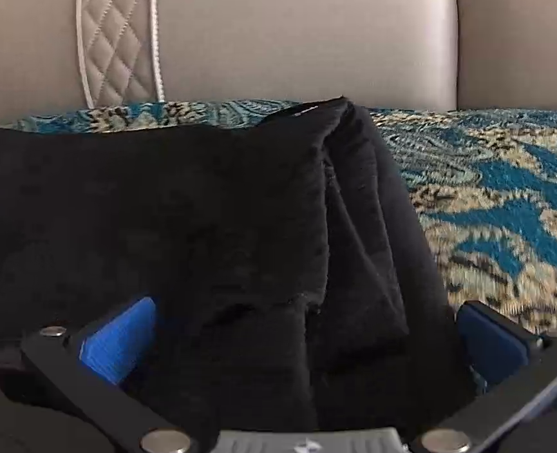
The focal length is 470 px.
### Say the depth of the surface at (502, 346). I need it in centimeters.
9.6 centimeters

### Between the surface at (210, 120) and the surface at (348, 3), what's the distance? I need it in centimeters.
16.7 centimeters

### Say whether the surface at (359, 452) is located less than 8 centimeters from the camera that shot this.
yes

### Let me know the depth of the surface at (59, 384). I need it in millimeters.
73 millimeters

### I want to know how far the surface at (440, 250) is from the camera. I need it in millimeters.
194 millimeters

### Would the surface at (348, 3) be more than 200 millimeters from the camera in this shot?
yes

